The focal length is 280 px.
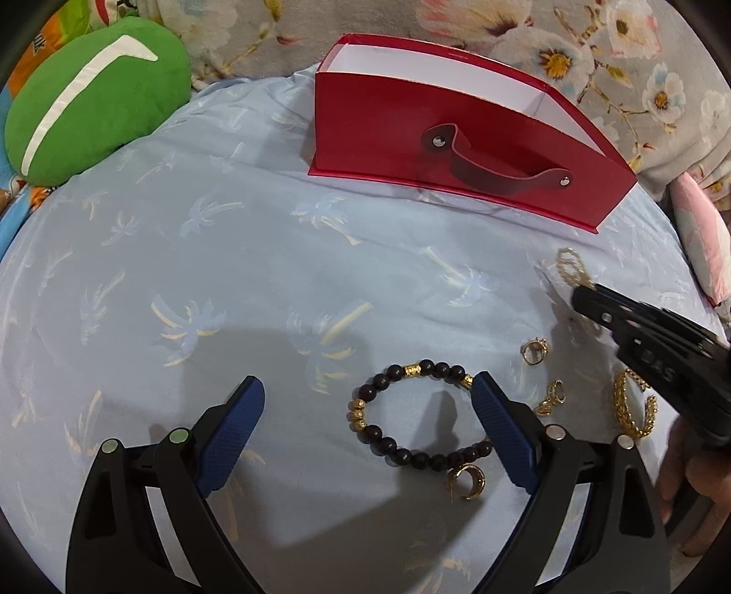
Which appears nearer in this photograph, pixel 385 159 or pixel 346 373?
pixel 346 373

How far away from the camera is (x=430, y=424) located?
0.116 m

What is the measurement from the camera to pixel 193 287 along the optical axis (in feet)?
0.460

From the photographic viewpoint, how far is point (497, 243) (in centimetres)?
19.4

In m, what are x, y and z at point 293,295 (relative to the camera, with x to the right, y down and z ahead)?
(-0.038, -0.001, 0.146)

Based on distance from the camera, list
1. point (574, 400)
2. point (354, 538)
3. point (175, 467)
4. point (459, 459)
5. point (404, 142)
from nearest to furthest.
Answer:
point (175, 467), point (354, 538), point (459, 459), point (574, 400), point (404, 142)

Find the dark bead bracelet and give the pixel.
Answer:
(411, 411)

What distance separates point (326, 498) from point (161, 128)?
0.461 m

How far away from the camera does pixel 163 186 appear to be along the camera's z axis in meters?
0.192

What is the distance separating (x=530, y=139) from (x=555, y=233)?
97mm

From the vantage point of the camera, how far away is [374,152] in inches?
7.92

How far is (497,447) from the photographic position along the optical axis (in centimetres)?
8.2

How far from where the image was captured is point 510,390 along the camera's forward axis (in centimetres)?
12.9

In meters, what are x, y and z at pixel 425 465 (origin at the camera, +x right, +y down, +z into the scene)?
(0.026, 0.072, 0.102)

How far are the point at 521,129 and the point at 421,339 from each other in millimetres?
177

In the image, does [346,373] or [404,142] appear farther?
[404,142]

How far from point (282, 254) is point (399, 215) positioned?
0.285ft

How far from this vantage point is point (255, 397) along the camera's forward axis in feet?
0.332
